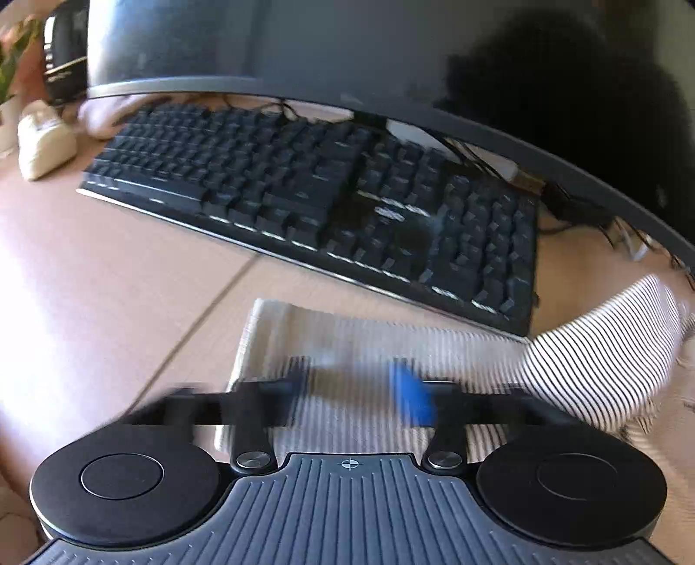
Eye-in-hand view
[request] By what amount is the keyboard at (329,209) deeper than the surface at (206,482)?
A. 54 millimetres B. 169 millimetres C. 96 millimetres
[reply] B
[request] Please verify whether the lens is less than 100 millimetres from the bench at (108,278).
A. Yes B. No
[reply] B
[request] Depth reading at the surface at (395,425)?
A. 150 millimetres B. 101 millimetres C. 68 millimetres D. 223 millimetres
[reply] A
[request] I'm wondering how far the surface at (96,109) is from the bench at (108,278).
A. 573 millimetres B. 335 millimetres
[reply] B
